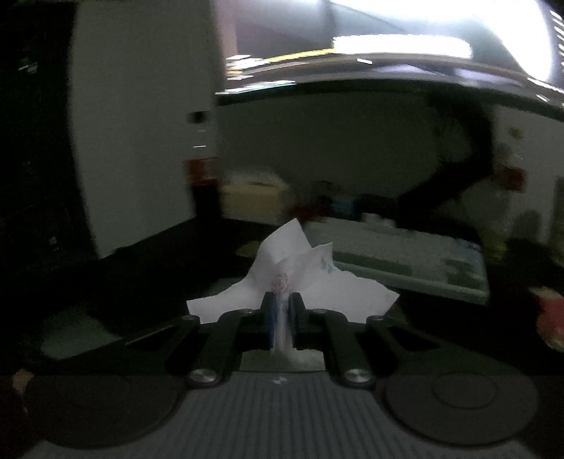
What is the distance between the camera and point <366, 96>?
Looks like 500 millimeters.
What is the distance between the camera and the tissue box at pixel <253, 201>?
Looks like 547 millimeters.
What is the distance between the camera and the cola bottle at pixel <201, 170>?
Looks like 407 millimeters.
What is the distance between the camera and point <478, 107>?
Looks like 366 millimeters.
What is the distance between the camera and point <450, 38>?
Looks like 199 millimeters.
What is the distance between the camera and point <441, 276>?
Looks like 294 millimeters.
